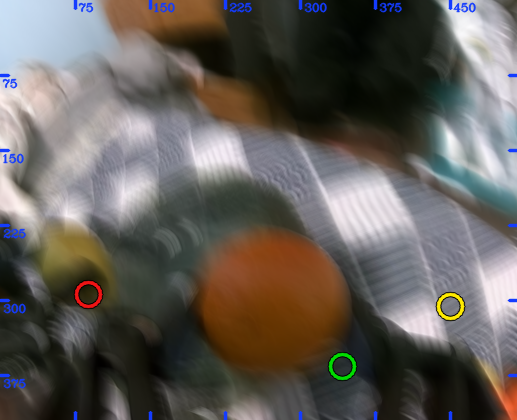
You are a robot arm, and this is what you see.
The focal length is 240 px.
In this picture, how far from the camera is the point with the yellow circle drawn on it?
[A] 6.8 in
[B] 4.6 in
A
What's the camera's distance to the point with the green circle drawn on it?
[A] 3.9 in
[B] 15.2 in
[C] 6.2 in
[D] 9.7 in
C
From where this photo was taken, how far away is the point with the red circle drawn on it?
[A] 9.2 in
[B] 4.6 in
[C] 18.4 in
B
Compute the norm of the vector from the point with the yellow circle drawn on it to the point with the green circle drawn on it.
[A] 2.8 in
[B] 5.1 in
B
